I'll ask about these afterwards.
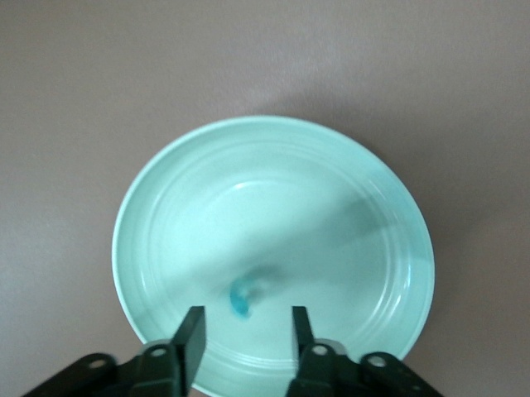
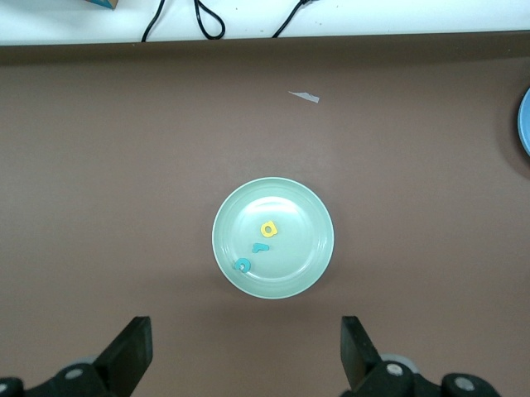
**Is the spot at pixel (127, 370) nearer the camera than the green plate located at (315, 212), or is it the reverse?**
spot at pixel (127, 370)

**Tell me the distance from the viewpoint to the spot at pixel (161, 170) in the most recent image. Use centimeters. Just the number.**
55.2

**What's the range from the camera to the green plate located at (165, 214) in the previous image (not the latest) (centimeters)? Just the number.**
20.9

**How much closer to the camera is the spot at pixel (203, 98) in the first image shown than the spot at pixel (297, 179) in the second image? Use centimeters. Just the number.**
35.2

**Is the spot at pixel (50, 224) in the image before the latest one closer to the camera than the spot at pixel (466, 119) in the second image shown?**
yep

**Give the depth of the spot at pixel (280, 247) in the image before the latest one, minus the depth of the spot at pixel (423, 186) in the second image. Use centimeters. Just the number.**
-34.0

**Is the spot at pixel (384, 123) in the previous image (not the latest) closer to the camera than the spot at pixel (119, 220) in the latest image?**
yep

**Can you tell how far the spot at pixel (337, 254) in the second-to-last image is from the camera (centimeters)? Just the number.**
20.4

